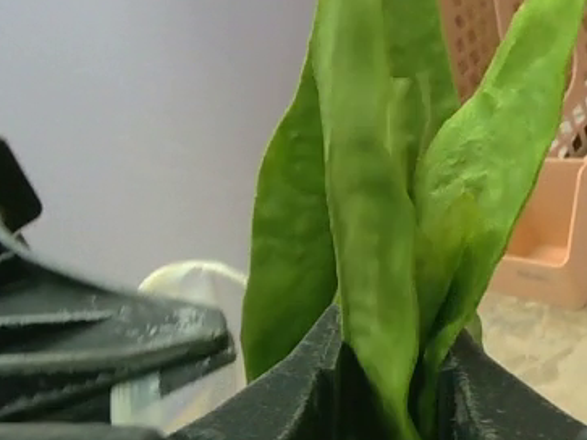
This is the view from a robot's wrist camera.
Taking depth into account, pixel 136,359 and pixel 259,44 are fifty-three centimetres apart.
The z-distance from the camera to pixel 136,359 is eighteen centimetres.
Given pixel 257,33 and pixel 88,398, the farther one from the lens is pixel 257,33.
